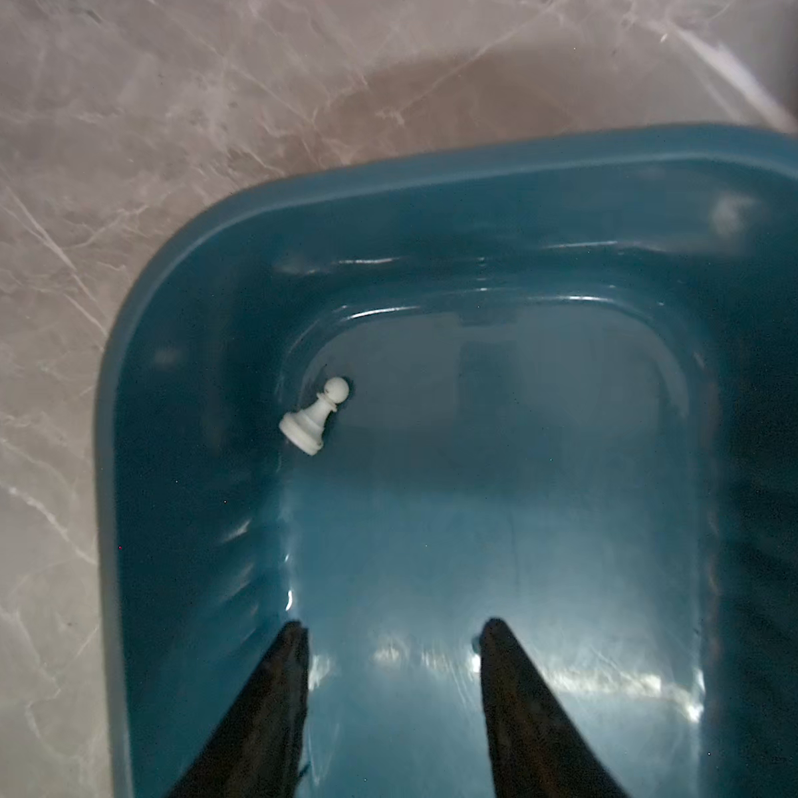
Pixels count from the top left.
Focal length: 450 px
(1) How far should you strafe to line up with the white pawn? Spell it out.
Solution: Left: three centimetres
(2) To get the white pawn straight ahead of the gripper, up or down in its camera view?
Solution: Up
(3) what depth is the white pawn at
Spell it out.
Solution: Fourteen centimetres
